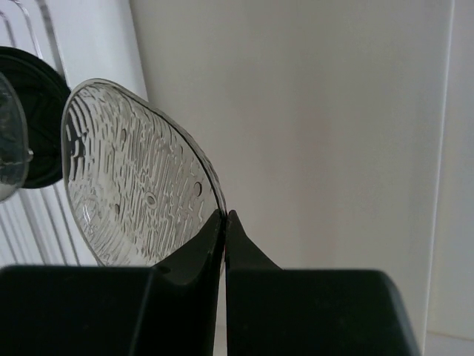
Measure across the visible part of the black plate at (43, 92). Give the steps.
Real size: about 13.7 cm
Opposite edges: (30, 53), (54, 183)
Size in pixels = sqrt((54 - 30)^2 + (183 - 53)^2) = 132 px
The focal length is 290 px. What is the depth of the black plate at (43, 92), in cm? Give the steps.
Depth = focal length * real size / size in pixels = 290 * 13.7 / 132 = 30.1 cm
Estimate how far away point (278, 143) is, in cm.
56.2
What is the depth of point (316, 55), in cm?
48.2
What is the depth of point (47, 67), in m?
0.29
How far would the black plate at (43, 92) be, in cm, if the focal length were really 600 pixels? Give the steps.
Depth = focal length * real size / size in pixels = 600 * 13.7 / 132 = 62.3 cm
